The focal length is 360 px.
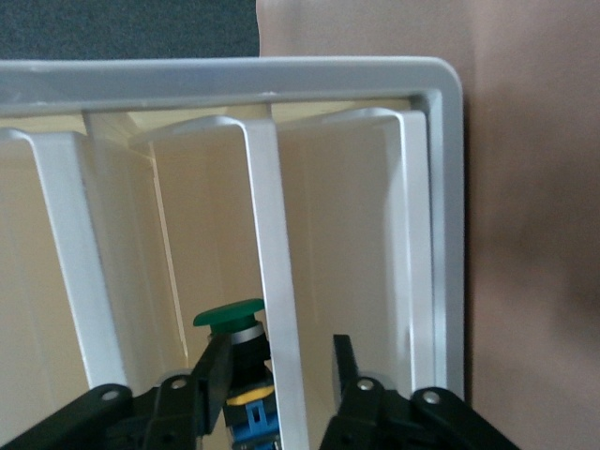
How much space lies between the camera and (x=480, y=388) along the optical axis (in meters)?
0.17

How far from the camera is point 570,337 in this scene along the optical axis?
0.13 metres

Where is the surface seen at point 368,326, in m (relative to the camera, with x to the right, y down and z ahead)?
(0.038, 0.057, 0.211)

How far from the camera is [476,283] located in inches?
6.56

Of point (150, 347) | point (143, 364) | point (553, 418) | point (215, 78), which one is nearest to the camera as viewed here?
point (215, 78)

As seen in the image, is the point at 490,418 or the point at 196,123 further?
the point at 490,418

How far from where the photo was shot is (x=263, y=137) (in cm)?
12.6

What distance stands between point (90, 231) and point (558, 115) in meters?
0.16

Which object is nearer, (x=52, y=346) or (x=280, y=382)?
(x=280, y=382)

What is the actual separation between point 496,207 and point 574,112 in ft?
0.15

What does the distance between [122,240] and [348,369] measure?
10.6cm

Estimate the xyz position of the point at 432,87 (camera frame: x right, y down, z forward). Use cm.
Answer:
(5.2, -5.7, 14.5)

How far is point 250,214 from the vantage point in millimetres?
252

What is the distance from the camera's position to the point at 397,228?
167mm

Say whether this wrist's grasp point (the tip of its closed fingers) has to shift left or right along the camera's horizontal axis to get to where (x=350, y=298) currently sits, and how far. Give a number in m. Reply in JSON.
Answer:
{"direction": "right", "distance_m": 0.040}

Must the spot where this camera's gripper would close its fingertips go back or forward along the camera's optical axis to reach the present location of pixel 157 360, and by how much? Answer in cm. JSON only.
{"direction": "forward", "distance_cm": 2.9}

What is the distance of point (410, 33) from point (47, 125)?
0.17 meters

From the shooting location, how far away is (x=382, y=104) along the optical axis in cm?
14.7

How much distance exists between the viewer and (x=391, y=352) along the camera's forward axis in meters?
0.19

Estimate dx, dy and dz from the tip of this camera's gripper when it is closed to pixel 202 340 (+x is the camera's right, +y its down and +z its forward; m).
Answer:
(-0.068, 0.024, 0.116)

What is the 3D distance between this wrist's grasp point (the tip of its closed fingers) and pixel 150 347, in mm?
67

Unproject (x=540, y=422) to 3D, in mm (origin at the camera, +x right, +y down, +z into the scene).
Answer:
(94, 77, 143)

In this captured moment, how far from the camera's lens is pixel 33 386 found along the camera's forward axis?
0.21 m

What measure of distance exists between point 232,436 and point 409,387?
0.285ft

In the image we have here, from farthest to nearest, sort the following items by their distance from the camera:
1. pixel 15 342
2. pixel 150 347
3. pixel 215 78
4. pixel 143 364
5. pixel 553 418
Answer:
1. pixel 15 342
2. pixel 150 347
3. pixel 143 364
4. pixel 553 418
5. pixel 215 78

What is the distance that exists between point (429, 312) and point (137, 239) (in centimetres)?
15.1
